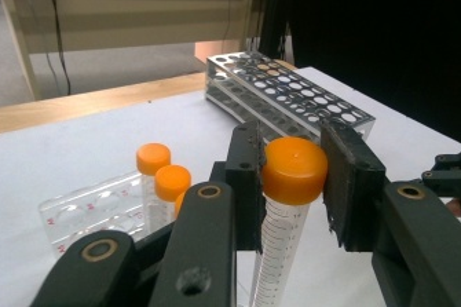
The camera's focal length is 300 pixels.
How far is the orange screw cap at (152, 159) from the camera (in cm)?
18.2
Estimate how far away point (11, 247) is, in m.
0.246
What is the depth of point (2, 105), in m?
1.561
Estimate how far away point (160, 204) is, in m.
0.176
